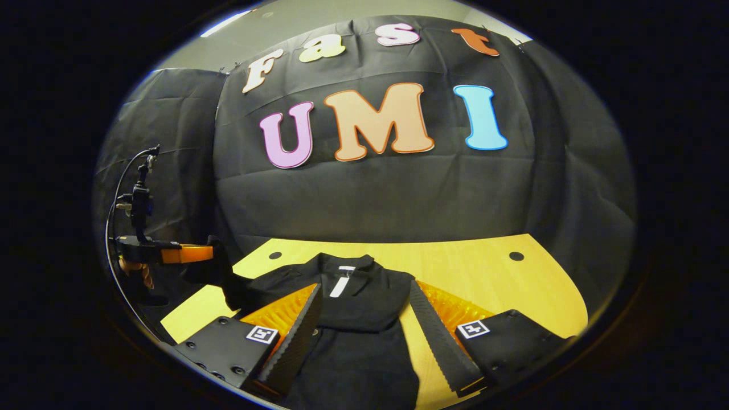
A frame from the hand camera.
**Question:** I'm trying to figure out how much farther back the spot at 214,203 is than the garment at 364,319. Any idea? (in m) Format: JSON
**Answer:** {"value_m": 0.564}

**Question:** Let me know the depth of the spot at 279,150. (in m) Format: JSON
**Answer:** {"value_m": 0.721}

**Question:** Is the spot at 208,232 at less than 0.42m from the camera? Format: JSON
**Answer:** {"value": false}

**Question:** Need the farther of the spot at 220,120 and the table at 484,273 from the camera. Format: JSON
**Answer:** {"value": "spot at 220,120"}

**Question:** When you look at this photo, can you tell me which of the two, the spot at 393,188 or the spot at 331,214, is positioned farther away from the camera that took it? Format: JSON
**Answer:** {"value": "spot at 331,214"}

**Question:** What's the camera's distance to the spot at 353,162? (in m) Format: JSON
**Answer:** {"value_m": 0.659}

